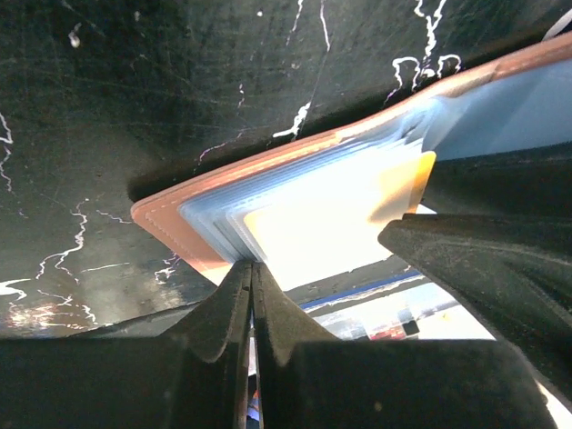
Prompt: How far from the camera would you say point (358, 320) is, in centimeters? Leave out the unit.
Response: 50.3

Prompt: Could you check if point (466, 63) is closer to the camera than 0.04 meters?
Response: no

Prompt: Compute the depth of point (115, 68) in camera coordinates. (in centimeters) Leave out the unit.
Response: 6.6

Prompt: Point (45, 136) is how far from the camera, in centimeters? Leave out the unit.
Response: 7.4

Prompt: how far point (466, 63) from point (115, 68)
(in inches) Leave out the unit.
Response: 3.3

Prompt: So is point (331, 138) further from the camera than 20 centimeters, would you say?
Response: no

